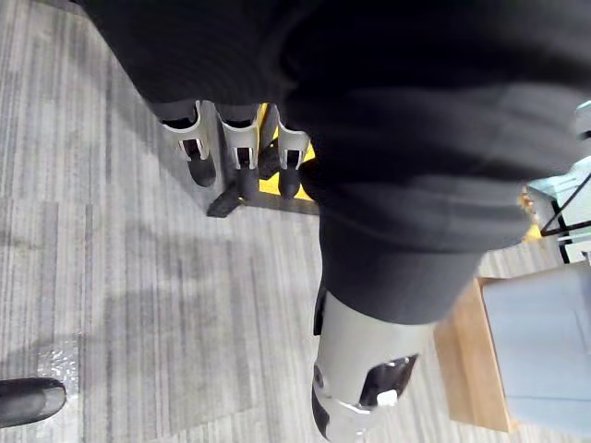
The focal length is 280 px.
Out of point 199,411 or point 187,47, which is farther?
point 199,411

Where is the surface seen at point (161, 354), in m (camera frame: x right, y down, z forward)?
(-0.281, 0.247, 0.559)

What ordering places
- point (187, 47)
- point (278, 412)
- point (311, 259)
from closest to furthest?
point (187, 47), point (278, 412), point (311, 259)

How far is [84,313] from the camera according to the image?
51.5cm

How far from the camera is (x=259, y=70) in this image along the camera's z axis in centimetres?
6.0

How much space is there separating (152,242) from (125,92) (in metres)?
0.37

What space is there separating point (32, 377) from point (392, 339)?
647 mm

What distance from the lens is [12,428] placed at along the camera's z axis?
1.388 ft

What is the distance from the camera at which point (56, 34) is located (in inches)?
24.25

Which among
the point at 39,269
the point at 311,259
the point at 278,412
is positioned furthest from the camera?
the point at 311,259

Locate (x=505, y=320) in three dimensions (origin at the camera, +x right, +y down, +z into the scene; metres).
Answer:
(0.719, 0.314, 0.980)

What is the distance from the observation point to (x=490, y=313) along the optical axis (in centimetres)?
102.5

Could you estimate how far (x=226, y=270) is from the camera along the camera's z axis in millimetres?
681

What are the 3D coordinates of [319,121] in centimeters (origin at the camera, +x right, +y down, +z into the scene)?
(0.3, -2.1, 5.2)

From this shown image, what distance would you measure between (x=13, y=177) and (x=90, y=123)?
18.4 centimetres

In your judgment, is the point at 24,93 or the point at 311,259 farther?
the point at 311,259

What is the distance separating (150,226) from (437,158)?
664 millimetres

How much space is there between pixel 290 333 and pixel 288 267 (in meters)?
0.18

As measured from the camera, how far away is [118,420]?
50.0cm

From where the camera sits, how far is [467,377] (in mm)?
1055

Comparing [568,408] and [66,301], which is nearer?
[66,301]

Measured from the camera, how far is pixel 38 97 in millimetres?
569

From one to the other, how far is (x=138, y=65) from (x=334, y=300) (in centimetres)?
7.6
